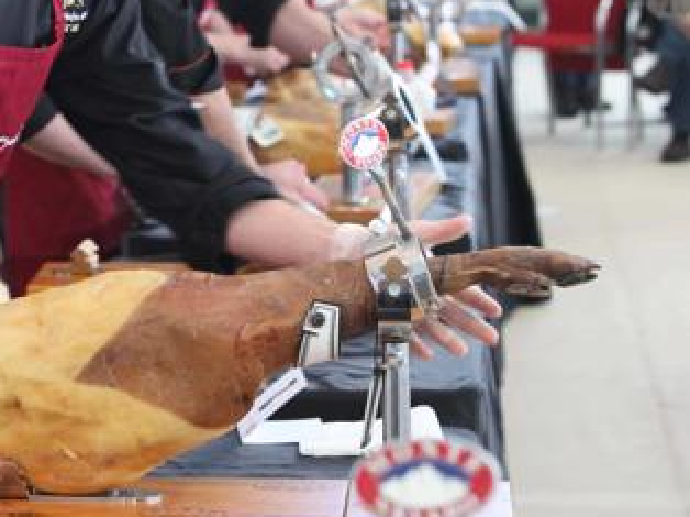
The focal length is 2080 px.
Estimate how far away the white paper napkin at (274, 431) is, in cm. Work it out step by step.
Edges: (237, 432), (321, 429)
Actual size ≈ 10.0 cm
Apparent size = √((321 − 237)² + (432 − 429)²) = 84 px
Distance = focal length × actual size ÷ apparent size = 2080 × 10.0 ÷ 84 = 247.6 cm
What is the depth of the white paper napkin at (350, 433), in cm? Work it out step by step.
Edges: (297, 445), (439, 423)
Actual size ≈ 16.6 cm
Apparent size = √((439 − 297)² + (445 − 423)²) = 144 px
Distance = focal length × actual size ÷ apparent size = 2080 × 16.6 ÷ 144 = 239.8 cm
